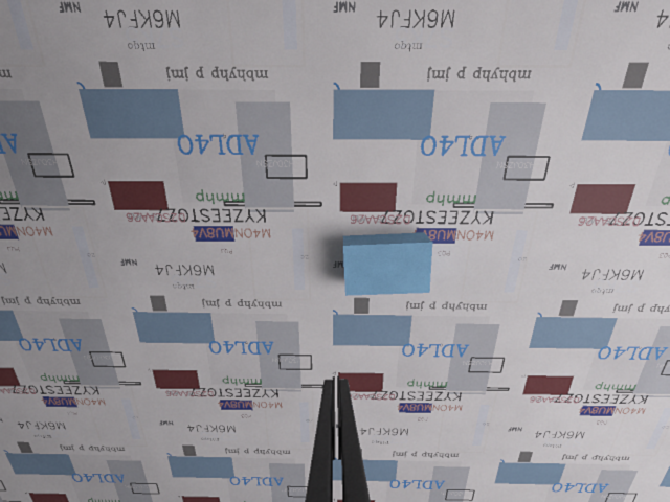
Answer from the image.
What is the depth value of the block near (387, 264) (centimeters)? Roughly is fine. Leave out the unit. 20
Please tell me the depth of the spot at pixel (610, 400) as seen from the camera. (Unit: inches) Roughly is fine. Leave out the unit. 10
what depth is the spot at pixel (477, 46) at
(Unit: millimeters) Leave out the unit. 181
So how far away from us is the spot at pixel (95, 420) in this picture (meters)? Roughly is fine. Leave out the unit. 0.28
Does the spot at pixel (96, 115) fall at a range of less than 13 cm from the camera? no
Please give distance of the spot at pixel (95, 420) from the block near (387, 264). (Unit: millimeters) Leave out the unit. 297
